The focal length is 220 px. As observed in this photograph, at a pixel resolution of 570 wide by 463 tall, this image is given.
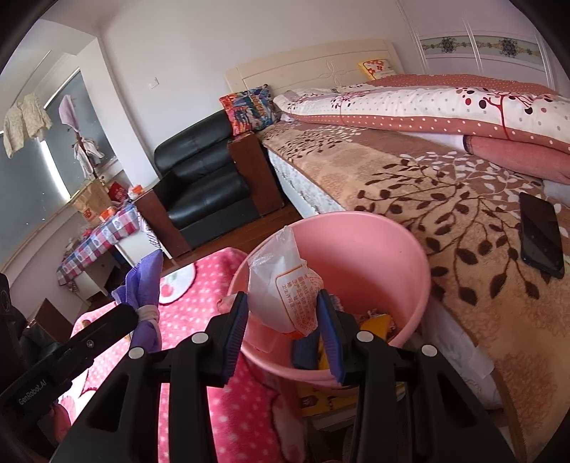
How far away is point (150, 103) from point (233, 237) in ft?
4.886

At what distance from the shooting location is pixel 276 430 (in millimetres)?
177

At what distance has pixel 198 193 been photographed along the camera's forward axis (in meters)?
1.316

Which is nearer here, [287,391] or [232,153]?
[287,391]

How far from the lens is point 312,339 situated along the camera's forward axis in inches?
13.52

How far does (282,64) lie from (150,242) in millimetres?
1756

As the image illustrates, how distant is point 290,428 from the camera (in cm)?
20.7

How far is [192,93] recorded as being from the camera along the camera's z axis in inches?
57.60

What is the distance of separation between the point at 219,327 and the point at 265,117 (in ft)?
5.677

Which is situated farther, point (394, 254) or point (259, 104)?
point (259, 104)

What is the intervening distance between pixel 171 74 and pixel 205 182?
114.9cm

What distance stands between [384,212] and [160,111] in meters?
2.040

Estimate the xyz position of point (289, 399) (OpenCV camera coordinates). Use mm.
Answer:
(10, 238, 271)

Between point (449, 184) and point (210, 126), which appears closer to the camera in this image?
point (449, 184)

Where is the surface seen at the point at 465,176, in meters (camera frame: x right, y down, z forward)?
(0.299, -0.108, 0.257)

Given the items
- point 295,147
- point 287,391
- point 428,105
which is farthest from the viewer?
point 295,147

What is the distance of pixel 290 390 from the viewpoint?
29.7 centimetres

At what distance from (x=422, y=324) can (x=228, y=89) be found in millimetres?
2013

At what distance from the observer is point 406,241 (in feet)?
0.722

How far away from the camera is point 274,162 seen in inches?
46.55

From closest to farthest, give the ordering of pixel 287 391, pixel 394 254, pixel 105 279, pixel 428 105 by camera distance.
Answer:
pixel 394 254 < pixel 287 391 < pixel 428 105 < pixel 105 279

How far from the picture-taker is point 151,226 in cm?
130.3

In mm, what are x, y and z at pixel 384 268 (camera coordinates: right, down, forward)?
(144, 38, 287)
